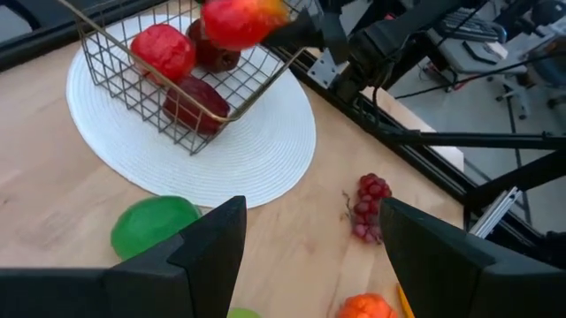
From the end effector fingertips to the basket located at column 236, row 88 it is 16.1 inches.
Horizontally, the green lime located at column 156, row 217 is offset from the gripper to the left.
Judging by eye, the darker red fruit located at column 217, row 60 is 16.7 inches from the camera.
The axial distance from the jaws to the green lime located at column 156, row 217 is 5.5 inches.
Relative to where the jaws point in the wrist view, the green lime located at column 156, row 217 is 3.5 inches down.
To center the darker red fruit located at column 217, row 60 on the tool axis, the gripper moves 4.4 inches to the left and 2.0 inches up.
